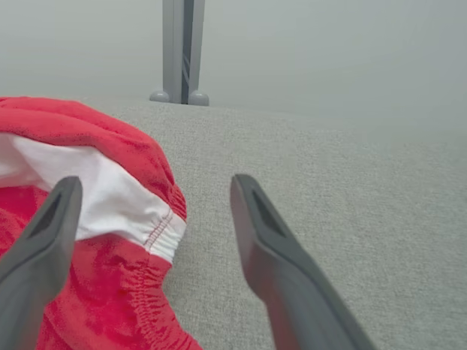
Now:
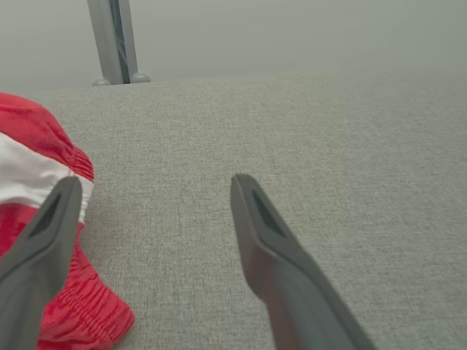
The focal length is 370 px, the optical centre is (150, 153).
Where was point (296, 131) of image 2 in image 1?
[379, 191]
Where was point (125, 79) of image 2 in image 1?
[184, 95]
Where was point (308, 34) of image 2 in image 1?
[380, 81]
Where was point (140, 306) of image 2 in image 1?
out of view
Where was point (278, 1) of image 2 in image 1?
[354, 42]
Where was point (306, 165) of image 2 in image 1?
[390, 232]
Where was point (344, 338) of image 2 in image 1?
on the gripper
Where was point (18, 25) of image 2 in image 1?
[89, 27]
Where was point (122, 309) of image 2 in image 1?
out of view
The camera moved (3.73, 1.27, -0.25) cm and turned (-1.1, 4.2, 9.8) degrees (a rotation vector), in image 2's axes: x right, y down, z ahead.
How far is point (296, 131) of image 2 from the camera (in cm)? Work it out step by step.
In image 1: (379, 191)
Lens distortion: small
Without the rotation = (379, 191) rotated by (1.1, -4.2, -9.8) degrees = (345, 147)
Parallax in x = 345 − 296 = 49 px
Pixels from centre = 345 − 150 = 195 px
Depth = (focal length × move right − pixels from centre × move ahead) / parallax = (370 × 3.73 − 195 × (-0.25)) / 49 = (1380.1 − (-48.75)) / 49 = 1428.85 / 49 = 29.2 cm
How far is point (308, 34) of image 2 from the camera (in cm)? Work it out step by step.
In image 1: (380, 81)
Lens distortion: small
Without the rotation = (380, 81) rotated by (1.1, -4.2, -9.8) degrees = (330, 42)
Parallax in x = 330 − 308 = 22 px
Pixels from centre = 330 − 150 = 180 px
Depth = (focal length × move right − pixels from centre × move ahead) / parallax = (370 × 3.73 − 180 × (-0.25)) / 22 = (1380.1 − (-45)) / 22 = 1425.1 / 22 = 64.8 cm
